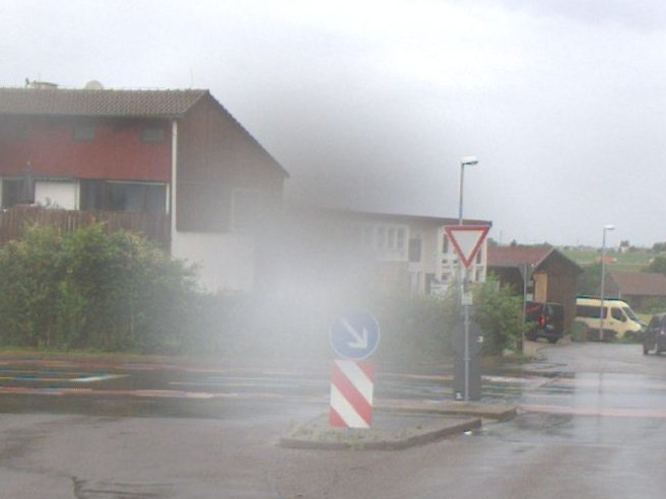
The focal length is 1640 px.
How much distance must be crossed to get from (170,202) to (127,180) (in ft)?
5.92

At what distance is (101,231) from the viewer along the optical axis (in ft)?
157

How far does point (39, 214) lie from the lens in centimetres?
5729

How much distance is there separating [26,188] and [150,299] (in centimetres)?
1137

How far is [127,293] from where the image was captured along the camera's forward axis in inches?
1914

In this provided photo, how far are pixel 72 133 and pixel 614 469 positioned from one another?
45.6m

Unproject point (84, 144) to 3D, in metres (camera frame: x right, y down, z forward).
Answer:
(-8.77, -3.53, 59.73)

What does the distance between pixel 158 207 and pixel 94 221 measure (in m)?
2.85

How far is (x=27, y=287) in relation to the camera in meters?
49.2

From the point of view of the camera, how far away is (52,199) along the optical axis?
199ft

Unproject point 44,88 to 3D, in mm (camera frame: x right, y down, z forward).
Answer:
(-10964, -5846, 64423)

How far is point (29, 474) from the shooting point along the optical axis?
1528cm

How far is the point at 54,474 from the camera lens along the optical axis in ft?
50.0

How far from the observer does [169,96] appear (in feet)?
191

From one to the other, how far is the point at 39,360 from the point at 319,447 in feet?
94.3

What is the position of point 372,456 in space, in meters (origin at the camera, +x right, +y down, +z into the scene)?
(0.40, 2.06, 17.07)

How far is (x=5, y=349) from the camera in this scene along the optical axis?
48.2 metres

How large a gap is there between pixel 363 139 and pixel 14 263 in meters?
23.3
